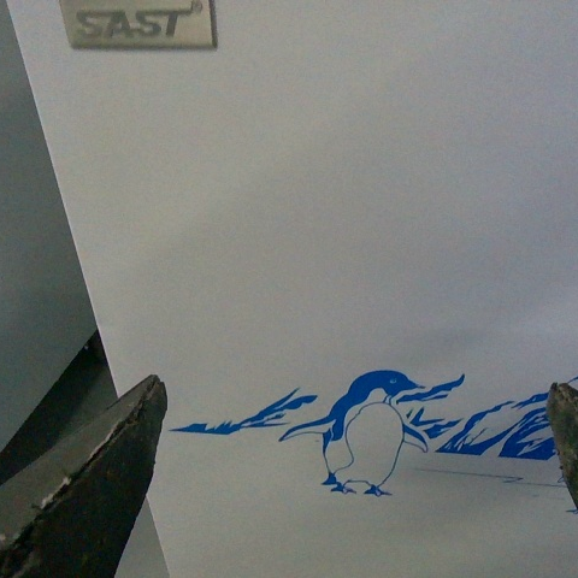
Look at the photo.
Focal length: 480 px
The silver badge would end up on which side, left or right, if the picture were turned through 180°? right
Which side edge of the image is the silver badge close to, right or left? left
